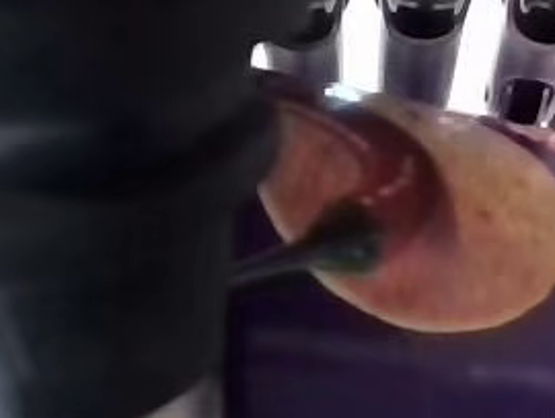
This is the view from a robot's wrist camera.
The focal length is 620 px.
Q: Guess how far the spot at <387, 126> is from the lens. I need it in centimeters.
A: 9.6 cm
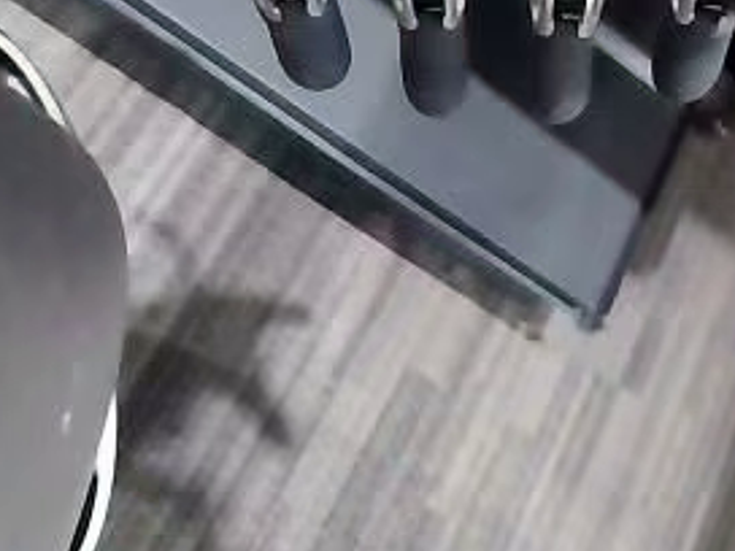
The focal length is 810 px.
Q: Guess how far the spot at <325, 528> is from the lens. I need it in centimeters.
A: 65.4 cm
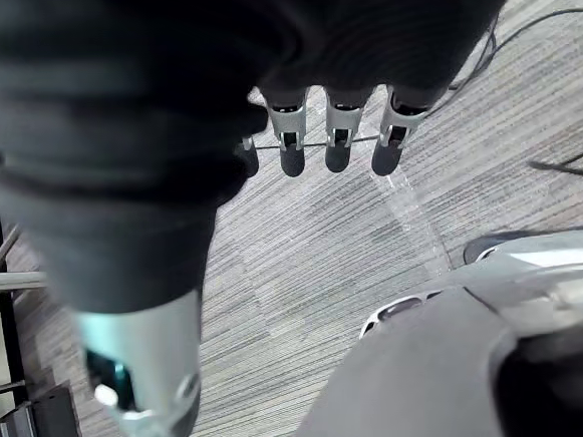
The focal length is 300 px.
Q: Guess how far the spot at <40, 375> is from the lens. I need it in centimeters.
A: 116.7 cm
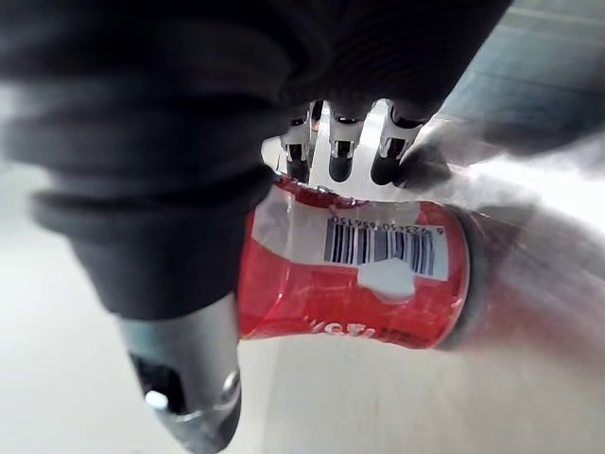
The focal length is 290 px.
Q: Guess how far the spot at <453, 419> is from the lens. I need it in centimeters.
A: 10.8 cm
